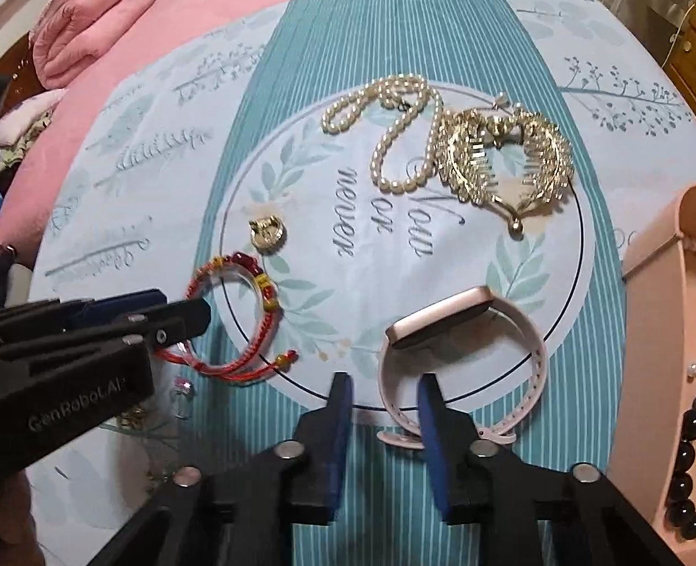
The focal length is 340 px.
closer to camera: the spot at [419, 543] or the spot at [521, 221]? The spot at [419, 543]
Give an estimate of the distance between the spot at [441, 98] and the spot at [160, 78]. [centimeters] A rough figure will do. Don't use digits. Thirty-four centimetres
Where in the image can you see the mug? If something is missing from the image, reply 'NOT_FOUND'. NOT_FOUND
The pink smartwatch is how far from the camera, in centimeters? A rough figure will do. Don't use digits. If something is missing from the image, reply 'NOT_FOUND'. Thirteen centimetres
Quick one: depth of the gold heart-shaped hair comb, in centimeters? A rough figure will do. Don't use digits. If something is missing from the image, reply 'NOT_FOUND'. Sixteen centimetres
